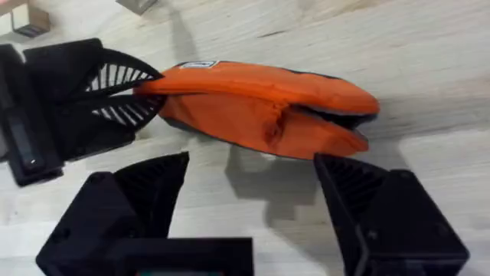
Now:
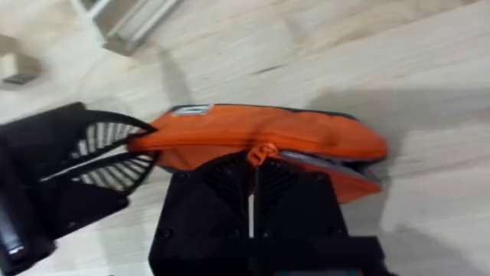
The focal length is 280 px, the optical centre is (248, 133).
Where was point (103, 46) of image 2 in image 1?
[117, 1]
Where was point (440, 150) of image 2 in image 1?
[427, 115]
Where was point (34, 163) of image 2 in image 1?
[54, 87]
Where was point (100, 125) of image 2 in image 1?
[112, 67]
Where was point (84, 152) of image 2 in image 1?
[96, 88]
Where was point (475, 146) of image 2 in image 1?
[458, 112]
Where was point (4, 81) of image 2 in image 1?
[15, 32]
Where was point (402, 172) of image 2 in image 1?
[389, 135]
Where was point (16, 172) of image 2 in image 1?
[39, 92]
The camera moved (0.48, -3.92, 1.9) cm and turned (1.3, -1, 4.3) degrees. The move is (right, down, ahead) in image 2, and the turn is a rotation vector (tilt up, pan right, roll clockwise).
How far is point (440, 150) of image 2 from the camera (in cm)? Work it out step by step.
Match in image 1: (427, 115)
Lens distortion: small
With the camera's turn undone = (427, 115) rotated by (-1.3, 1, -4.3) degrees = (432, 108)
Disparity in y = 108 - 150 = -42 px
Pixels from centre = 108 - 133 = -25 px
Depth = (focal length * move down - pixels from centre * move ahead) / disparity = (280 * (-3.92) - (-25) * 1.9) / (-42) = (-1097.6 - (-47.5)) / (-42) = -1050.1 / (-42) = 25.0 cm
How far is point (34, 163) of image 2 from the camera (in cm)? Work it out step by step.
Match in image 1: (54, 87)
Lens distortion: small
With the camera's turn undone = (54, 87) rotated by (-1.3, 1, -4.3) degrees = (59, 108)
Disparity in y = 108 - 163 = -55 px
Pixels from centre = 108 - 133 = -25 px
Depth = (focal length * move down - pixels from centre * move ahead) / disparity = (280 * (-3.92) - (-25) * 1.9) / (-55) = (-1097.6 - (-47.5)) / (-55) = -1050.1 / (-55) = 19.1 cm
